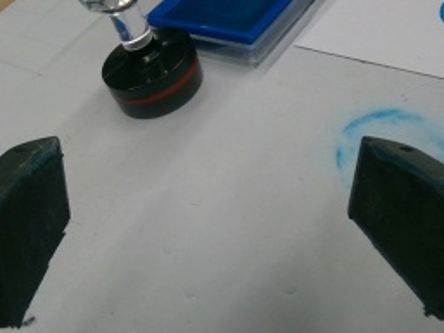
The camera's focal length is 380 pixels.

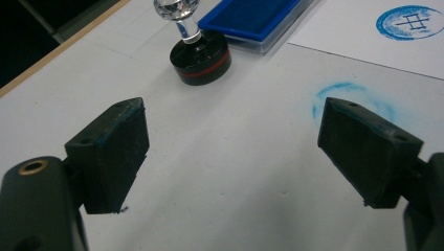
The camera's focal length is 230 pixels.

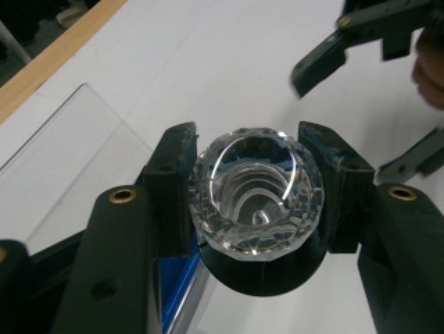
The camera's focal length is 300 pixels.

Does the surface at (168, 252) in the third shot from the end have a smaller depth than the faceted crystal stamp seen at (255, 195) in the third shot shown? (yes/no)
no
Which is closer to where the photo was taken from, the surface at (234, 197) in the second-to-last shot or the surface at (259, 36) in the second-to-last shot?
surface at (234, 197) in the second-to-last shot
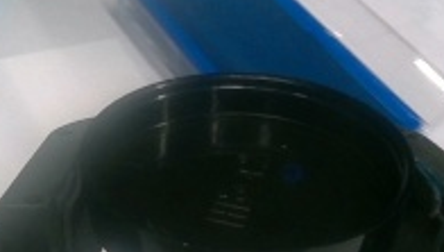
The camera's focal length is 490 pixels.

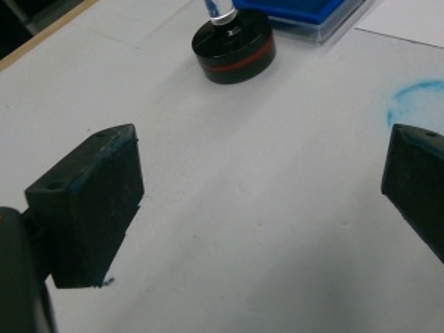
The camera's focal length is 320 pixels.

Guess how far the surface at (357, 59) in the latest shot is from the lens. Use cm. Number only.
18.1
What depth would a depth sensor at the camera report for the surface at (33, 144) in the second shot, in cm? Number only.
22.6
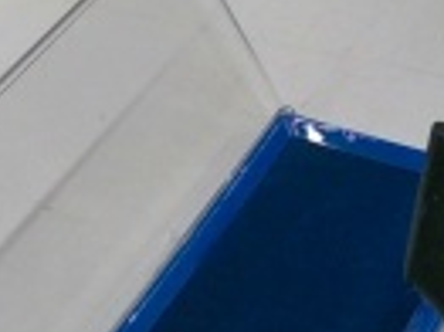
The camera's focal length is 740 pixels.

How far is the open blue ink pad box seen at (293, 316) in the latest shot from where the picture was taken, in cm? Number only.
22.5
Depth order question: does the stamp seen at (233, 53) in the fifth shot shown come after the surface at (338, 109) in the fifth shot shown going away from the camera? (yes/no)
yes
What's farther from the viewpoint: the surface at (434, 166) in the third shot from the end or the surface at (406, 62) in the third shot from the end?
surface at (406, 62) in the third shot from the end
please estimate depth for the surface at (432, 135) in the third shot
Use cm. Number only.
15.1
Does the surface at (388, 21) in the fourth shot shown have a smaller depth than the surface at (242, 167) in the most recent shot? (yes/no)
no
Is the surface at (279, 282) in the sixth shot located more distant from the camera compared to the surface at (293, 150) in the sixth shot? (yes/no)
no
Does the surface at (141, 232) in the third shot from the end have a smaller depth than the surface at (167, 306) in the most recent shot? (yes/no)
yes
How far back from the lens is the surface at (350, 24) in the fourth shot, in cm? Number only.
30.3
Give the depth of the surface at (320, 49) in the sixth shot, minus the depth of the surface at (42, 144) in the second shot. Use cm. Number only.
11.1
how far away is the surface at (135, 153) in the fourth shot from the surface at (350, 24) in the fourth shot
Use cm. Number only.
22.7
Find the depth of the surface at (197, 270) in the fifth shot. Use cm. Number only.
14.1
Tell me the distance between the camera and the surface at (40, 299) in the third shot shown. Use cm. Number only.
6.5
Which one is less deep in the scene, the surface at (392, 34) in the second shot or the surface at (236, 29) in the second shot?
surface at (392, 34) in the second shot
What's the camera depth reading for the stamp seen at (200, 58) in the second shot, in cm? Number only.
18.9
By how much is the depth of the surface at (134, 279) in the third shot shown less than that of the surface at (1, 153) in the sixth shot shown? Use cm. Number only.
15.3
